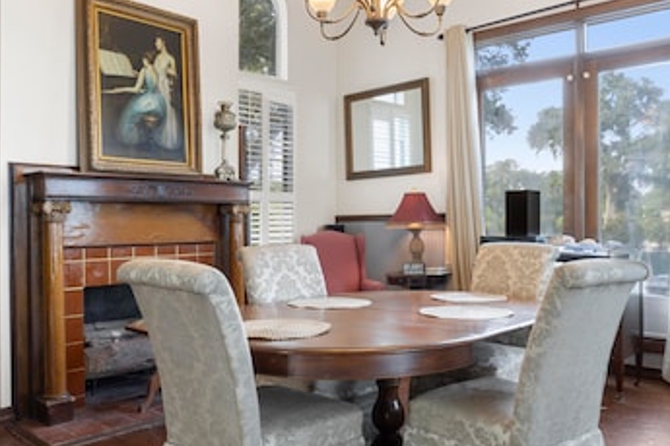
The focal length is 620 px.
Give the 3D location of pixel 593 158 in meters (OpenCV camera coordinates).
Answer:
(1.80, -0.45, 4.25)

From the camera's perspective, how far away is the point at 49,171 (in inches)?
130

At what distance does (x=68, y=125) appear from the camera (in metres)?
3.54

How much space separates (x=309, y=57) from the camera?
566 centimetres

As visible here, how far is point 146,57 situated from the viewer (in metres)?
3.85

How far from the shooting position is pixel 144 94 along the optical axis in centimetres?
383

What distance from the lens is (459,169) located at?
4.75 meters

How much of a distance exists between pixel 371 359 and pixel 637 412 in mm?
2282

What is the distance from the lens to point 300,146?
5.59 m

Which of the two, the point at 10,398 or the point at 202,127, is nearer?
the point at 10,398

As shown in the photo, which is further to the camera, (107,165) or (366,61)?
(366,61)

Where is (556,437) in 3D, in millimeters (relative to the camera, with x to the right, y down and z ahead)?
(662, 641, 1821)

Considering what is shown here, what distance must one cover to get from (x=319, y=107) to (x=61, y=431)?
3.60m

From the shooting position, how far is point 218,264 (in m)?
4.15

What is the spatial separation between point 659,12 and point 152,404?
3.99 metres

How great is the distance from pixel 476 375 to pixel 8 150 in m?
2.64

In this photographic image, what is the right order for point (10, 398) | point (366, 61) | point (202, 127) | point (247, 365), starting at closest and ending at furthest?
1. point (247, 365)
2. point (10, 398)
3. point (202, 127)
4. point (366, 61)

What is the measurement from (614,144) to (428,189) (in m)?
1.51

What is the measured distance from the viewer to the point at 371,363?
5.85 ft

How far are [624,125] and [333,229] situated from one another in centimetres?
259

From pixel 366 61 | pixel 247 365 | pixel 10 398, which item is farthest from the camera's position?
pixel 366 61

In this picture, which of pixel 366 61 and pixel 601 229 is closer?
pixel 601 229

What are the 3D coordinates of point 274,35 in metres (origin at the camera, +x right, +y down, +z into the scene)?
(-0.53, -1.68, 5.55)
